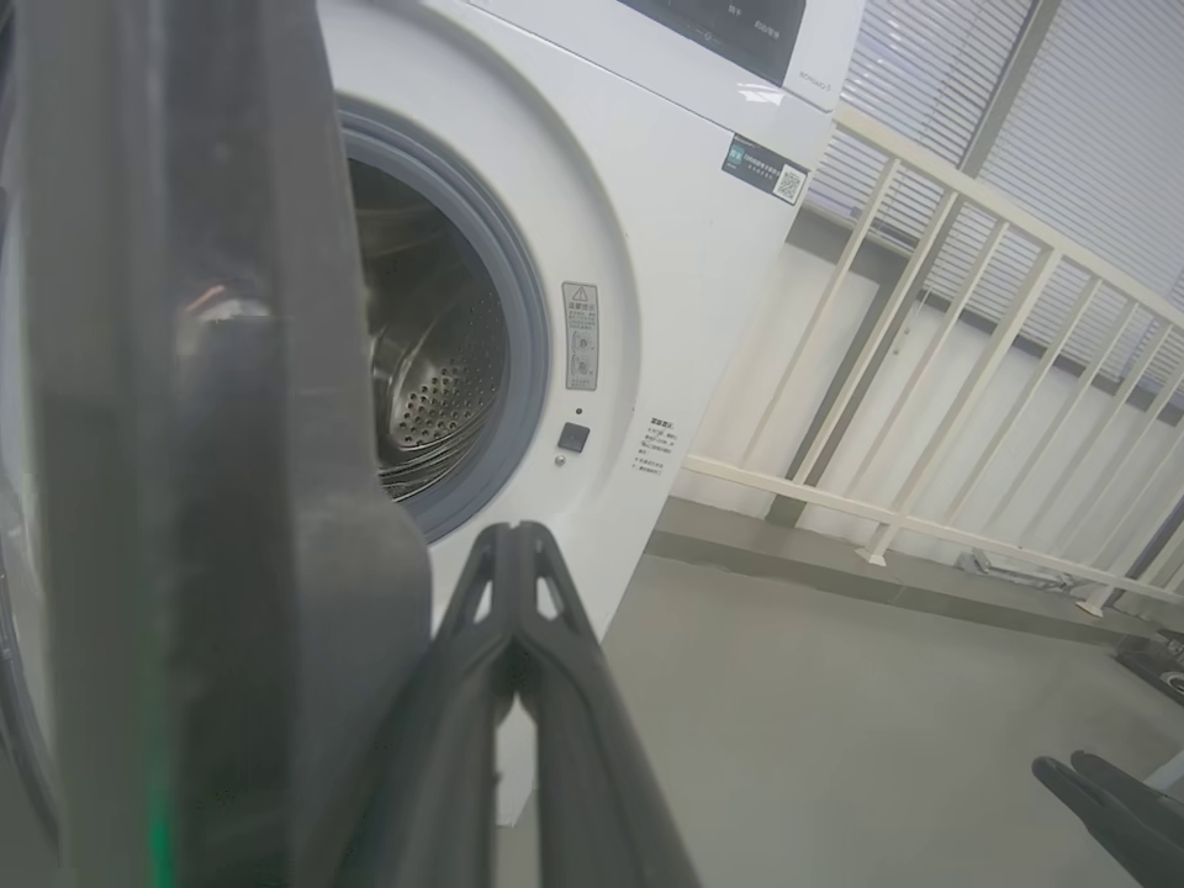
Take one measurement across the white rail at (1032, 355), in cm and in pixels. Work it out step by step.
Physical size ≈ 86.6 cm
Edge pixels: (940, 539), (1086, 249)
Size in pixels = √((1086 - 940)² + (539 - 249)²) = 325 px
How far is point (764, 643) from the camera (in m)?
1.27
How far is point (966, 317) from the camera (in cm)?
157.5
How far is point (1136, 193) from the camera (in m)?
1.59
